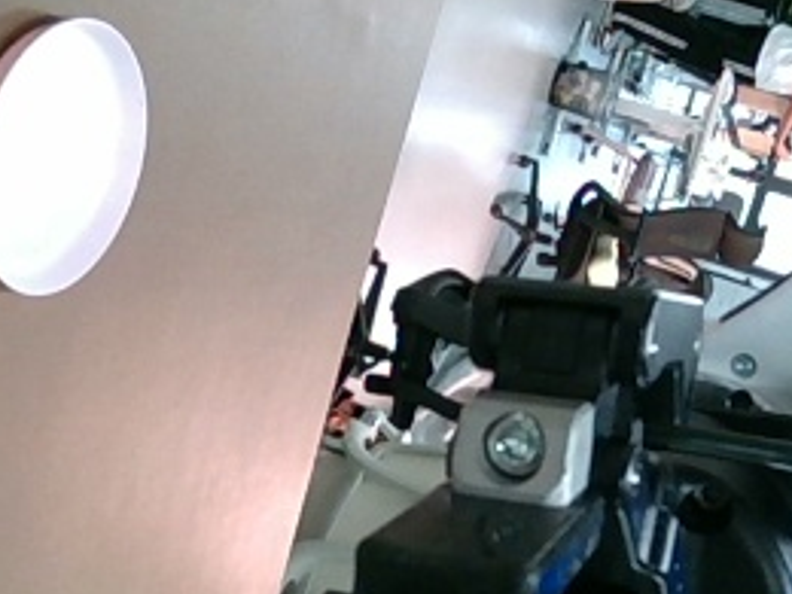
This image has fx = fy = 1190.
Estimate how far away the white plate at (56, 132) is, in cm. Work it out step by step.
Real size ≈ 18.5 cm
Opposite edges: (17, 291), (85, 20)
Size in the image = √((85 - 17)² + (291 - 20)²) = 279 px
Depth = focal length × real size / size in the image = 1190 × 18.5 / 279 = 78.9 cm
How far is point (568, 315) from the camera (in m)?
0.203
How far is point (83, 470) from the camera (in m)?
0.991
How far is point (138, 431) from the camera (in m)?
1.067
